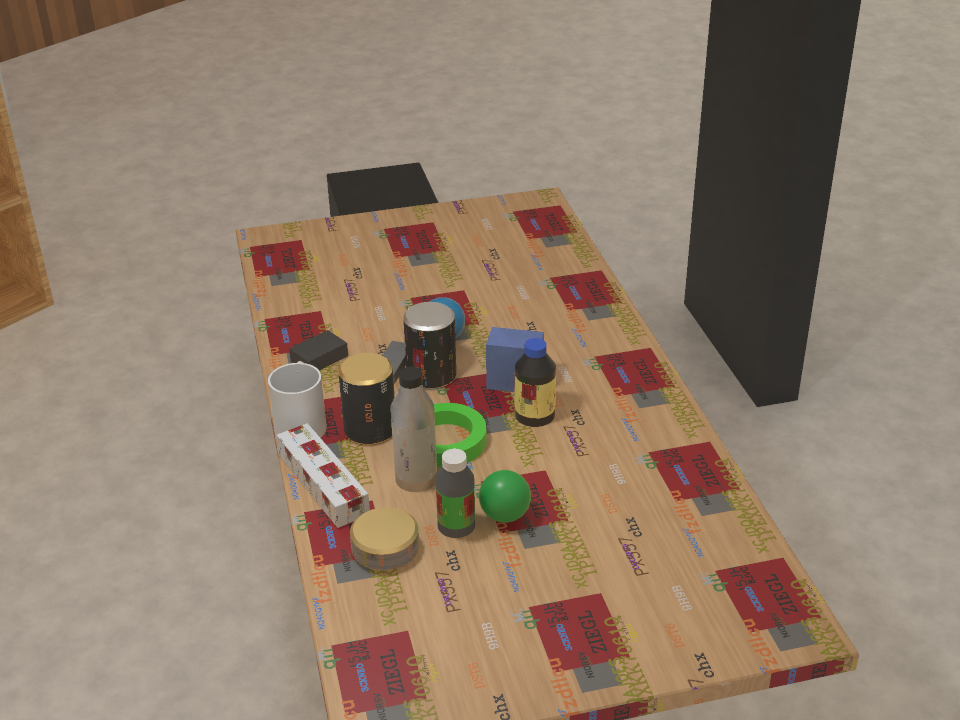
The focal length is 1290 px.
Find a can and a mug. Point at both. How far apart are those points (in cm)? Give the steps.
Can: pixel (431, 342), depth ≈ 183.8 cm
Mug: pixel (297, 398), depth ≈ 174.2 cm
Offset across the image ≈ 19.4 cm
Depth offset = 183.8 - 174.2 = 9.6 cm
Distance = sqrt(offset across the image^2 + depth offset^2) = sqrt(19.4^2 + 9.6^2) = 21.6 cm
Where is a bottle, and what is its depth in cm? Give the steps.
Location: (455, 495)
Edge pixels: (436, 493), (474, 493)
Span in pixels = 474 - 436 = 38 px
Physical span ≈ 4.7 cm
Depth = focal length * physical span / span in pixels = 1290 * 4.7 / 38 = 159.6 cm
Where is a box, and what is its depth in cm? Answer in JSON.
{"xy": [320, 350], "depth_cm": 193.1}
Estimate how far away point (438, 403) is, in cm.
182.2
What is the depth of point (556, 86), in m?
4.59
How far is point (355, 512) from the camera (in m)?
1.65
